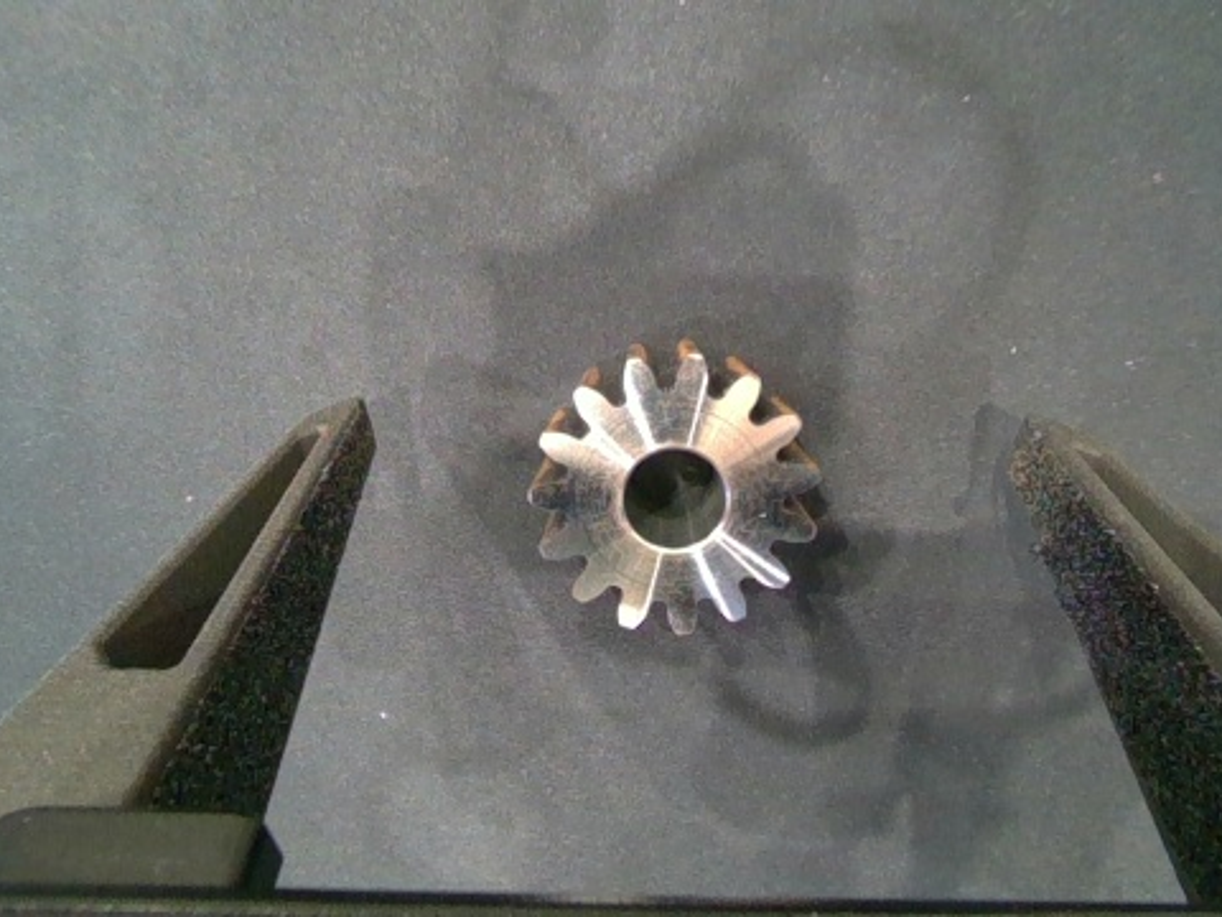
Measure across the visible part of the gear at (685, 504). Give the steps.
True size ~ 4.1 cm
Endpoints: (574, 399), (772, 587)
Size in pixels = sqrt((772 - 574)**2 + (587 - 399)**2) = 273 px
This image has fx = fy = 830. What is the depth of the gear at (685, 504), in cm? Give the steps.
Distance from the camera = focal length * true size / size in pixels = 830 * 4.1 / 273 = 12.5 cm
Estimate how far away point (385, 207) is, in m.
0.135
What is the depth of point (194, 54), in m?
0.130
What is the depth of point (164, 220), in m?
0.136
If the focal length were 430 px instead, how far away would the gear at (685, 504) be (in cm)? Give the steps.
Distance from the camera = focal length * true size / size in pixels = 430 * 4.1 / 273 = 6.5 cm
